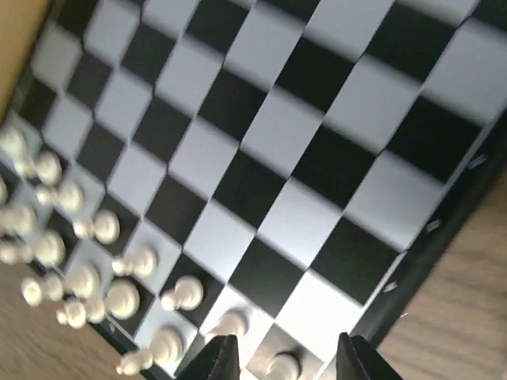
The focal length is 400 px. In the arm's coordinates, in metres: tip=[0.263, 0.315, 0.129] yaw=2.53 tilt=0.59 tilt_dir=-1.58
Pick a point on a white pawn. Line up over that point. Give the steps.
White pawn: pixel (186, 297)
Spot straight below the gripper: (359, 298)
Error right in the image ≈ -0.086 m
Error up in the image ≈ -0.003 m
Image right, in the arm's axes = (cos(yaw), sin(yaw)) = (cos(2.53), sin(2.53)) = (-0.819, 0.574)
Image up, in the arm's axes = (-sin(yaw), cos(yaw)) = (-0.574, -0.819)
Move = error right · image right + error up · image up = -0.086 · (-0.819, 0.574) + (-0.003) · (-0.574, -0.819) = (0.072, -0.047) m
New position = tip + move = (0.263, 0.315) + (0.072, -0.047) = (0.335, 0.268) m
Distance to move = √(0.072² + (-0.047)²) = 0.086 m
Already lined up (within 0.02 m)? 0.086 ≥ 0.02, so no
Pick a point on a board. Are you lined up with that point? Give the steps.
Board: pixel (293, 132)
Spot straight below the gripper: (359, 298)
Error right in the image ≈ -0.030 m
Error up in the image ≈ 0.078 m
Image right, in the arm's axes = (cos(yaw), sin(yaw)) = (cos(2.53), sin(2.53)) = (-0.819, 0.574)
Image up, in the arm's axes = (-sin(yaw), cos(yaw)) = (-0.574, -0.819)
Move = error right · image right + error up · image up = -0.030 · (-0.819, 0.574) + 0.078 · (-0.574, -0.819) = (-0.020, -0.081) m
New position = tip + move = (0.263, 0.315) + (-0.020, -0.081) = (0.243, 0.234) m
Distance to move = √((-0.020)² + (-0.081)²) = 0.083 m
Lined up (within 0.02 m)? 0.083 ≥ 0.02, so no
